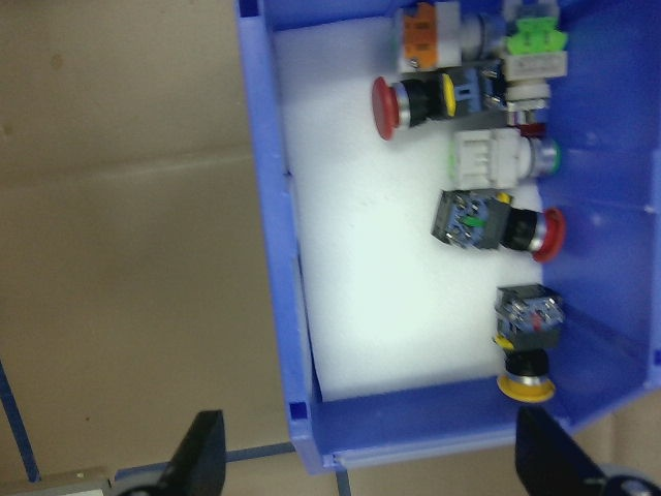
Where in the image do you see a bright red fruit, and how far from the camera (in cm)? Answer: Not in the image.
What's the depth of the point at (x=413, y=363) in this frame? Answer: 36.2 cm.
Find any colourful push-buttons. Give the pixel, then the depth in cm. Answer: (x=485, y=221), 30.7 cm
